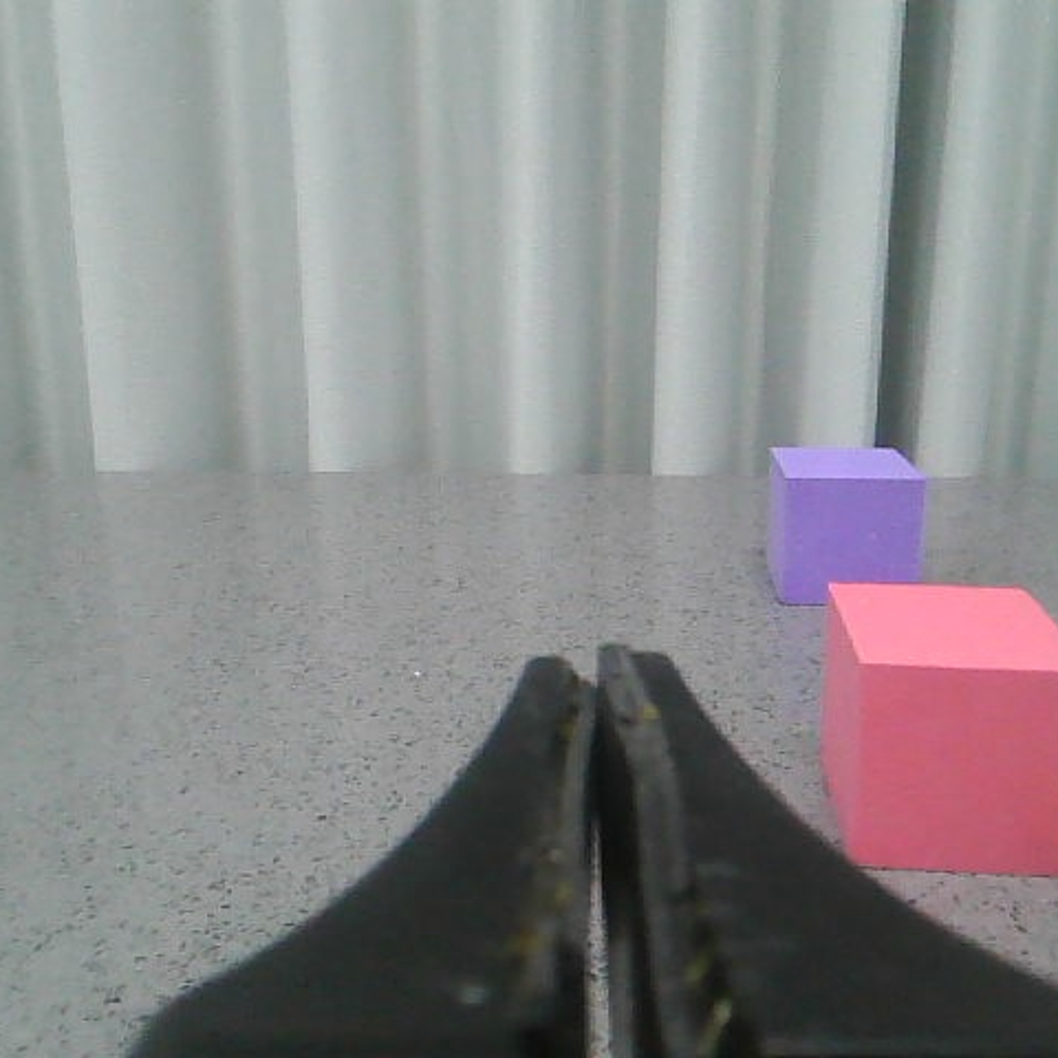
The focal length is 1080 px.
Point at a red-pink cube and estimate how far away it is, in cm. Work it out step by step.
Pixel: (955, 730)
Endpoints: (950, 872), (964, 588)
Size in the image = sqrt((964 - 950)^2 + (872 - 588)^2) = 284 px
True size ≈ 8.2 cm
Distance = focal length * true size / size in the image = 1080 * 8.2 / 284 = 31.2 cm
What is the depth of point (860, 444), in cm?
72.2
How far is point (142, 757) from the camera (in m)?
0.357
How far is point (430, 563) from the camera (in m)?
0.546
